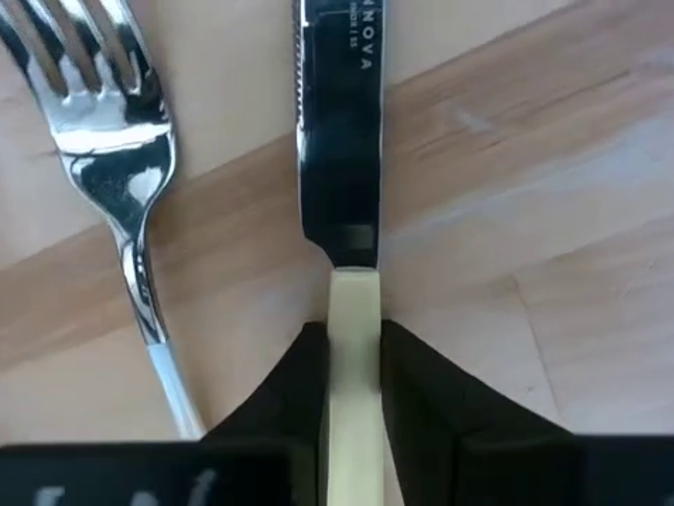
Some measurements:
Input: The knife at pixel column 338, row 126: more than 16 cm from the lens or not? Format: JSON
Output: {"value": false}
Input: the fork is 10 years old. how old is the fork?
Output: the fork is 10 years old.
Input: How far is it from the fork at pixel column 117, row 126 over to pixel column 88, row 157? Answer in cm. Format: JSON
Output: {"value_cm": 0.8}
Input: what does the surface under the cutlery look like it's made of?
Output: light wood
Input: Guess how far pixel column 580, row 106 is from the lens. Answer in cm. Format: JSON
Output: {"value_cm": 7.8}
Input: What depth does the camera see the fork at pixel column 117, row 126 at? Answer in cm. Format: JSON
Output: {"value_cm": 7.8}
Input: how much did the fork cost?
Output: can't tell from the photo
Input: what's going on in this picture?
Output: a black gripper is around the pale yellow handle of a knife, with a fork with a light blue handle lying to the left on a wooden surface.
